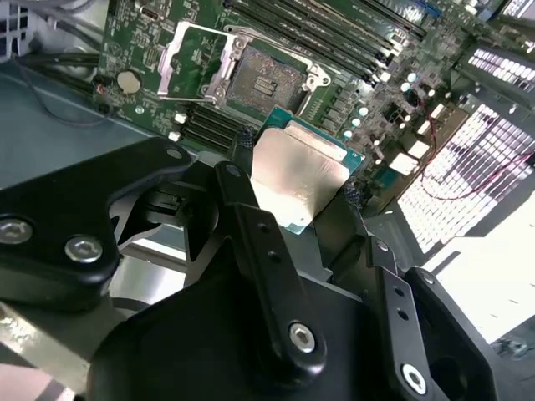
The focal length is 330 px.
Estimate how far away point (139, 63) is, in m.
0.29
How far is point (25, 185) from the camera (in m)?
0.07
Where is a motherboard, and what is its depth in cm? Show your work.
Location: (196, 71)
Edges: (95, 99), (454, 99)
Apparent size = 454 − 95 = 359 px
Actual size ≈ 33.3 cm
Depth = focal length × actual size ÷ apparent size = 330 × 33.3 ÷ 359 = 30.6 cm
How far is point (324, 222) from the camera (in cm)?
15.1
